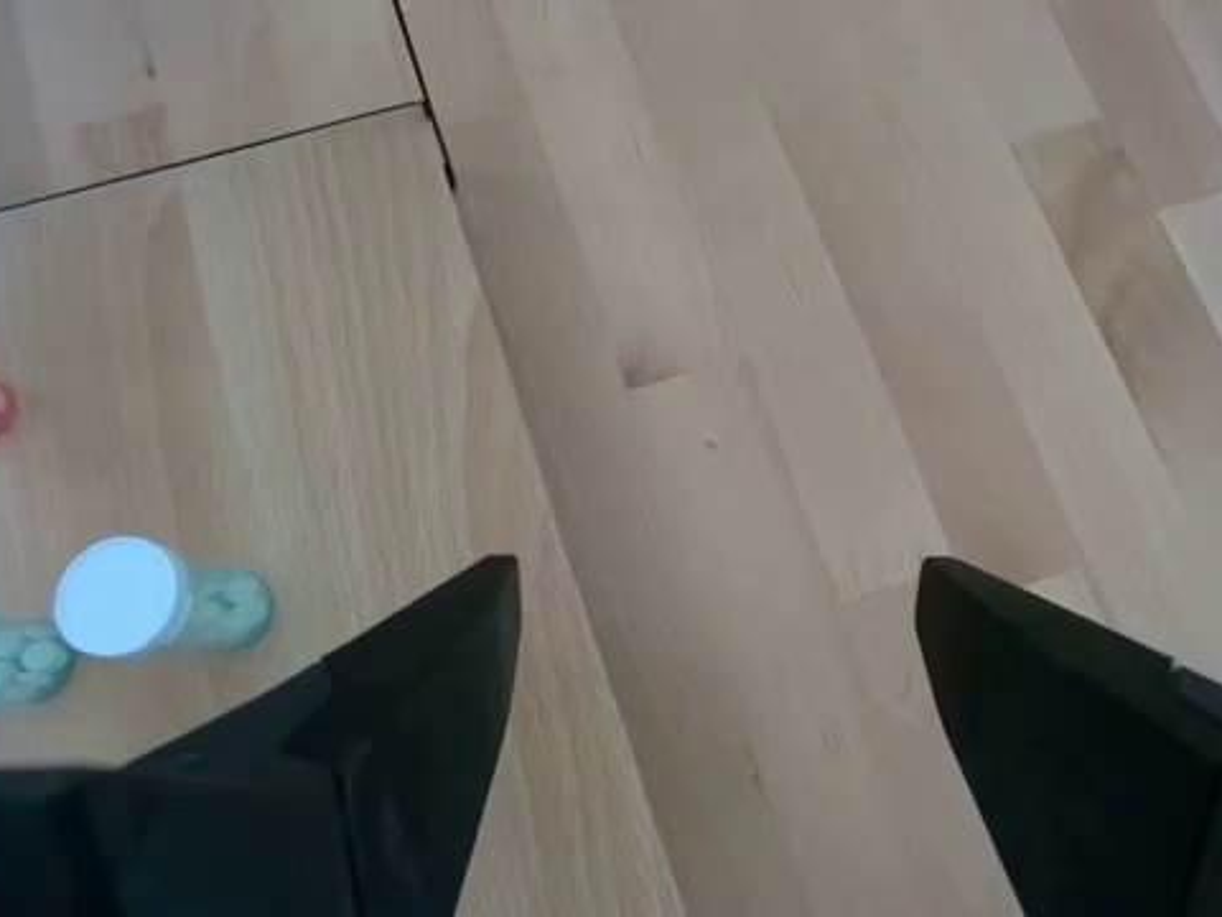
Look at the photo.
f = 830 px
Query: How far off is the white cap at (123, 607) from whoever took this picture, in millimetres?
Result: Estimated at 182 millimetres.
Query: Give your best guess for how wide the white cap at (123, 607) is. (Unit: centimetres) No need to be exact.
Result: 3 centimetres, roughly.
